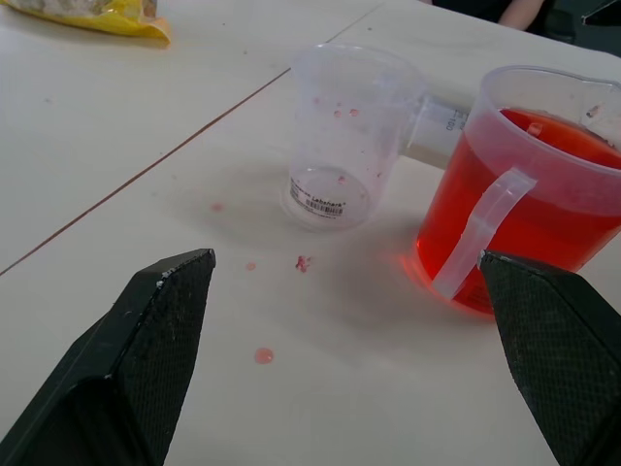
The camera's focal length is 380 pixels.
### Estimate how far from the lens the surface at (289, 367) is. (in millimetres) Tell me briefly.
The camera is 169 mm from the surface at (289, 367).

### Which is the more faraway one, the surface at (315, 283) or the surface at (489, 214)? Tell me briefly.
The surface at (315, 283) is further away.

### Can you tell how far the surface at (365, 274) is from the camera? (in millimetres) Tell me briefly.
The camera is 215 mm from the surface at (365, 274).

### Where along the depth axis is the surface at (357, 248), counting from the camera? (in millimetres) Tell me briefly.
The depth is 229 mm.

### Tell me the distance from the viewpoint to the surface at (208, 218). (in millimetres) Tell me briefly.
Approximately 227 mm.

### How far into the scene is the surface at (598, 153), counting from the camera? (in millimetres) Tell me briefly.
Somewhere near 197 mm.

